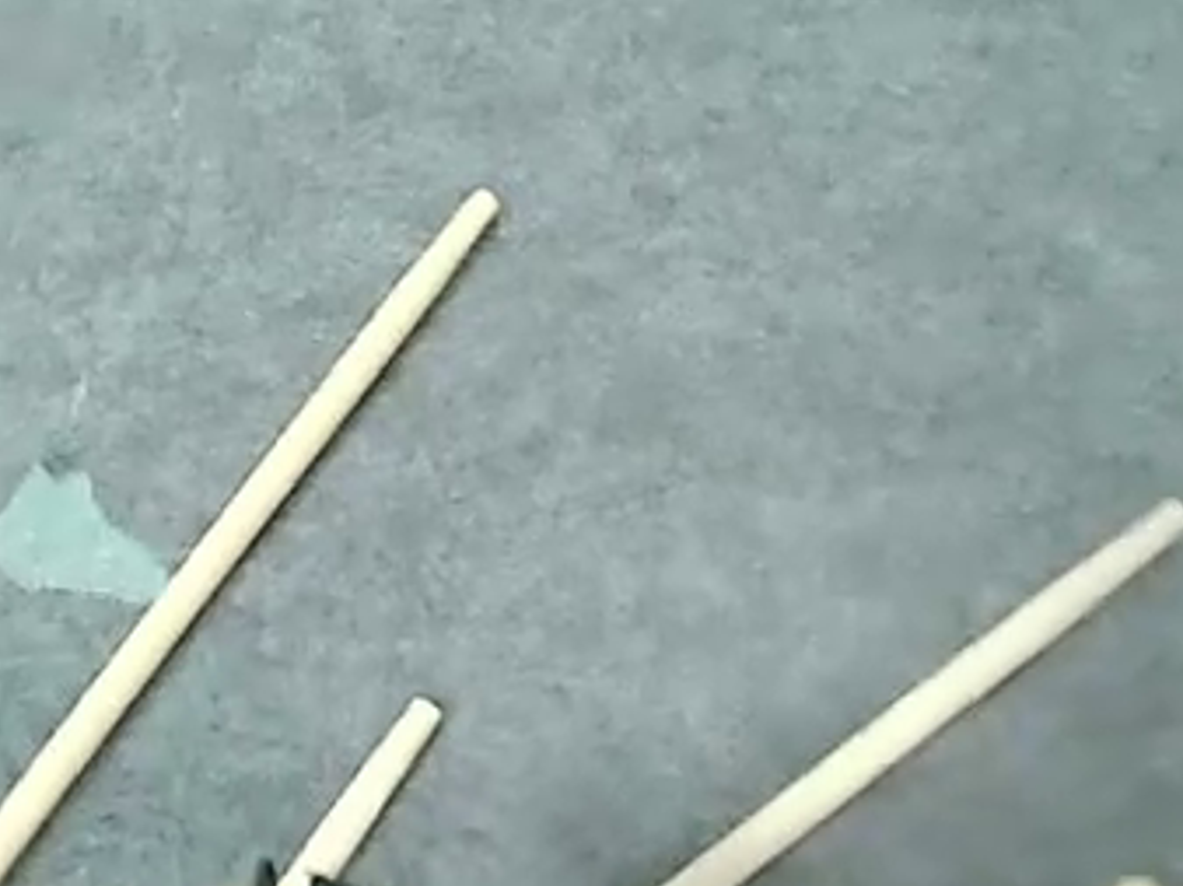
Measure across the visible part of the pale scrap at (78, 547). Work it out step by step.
Physical size ≈ 1.5 cm
Edge pixels: (38, 591), (110, 515)
Size in pixels = sqrt((110 - 38)^2 + (591 - 515)^2) = 105 px
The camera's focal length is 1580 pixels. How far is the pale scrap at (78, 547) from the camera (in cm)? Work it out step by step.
Depth = focal length * physical size / size in pixels = 1580 * 1.5 / 105 = 22.6 cm
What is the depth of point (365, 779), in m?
0.201
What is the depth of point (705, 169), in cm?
22.9
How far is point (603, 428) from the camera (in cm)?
21.6
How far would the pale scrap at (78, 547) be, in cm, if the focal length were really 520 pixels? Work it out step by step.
Depth = focal length * physical size / size in pixels = 520 * 1.5 / 105 = 7.4 cm
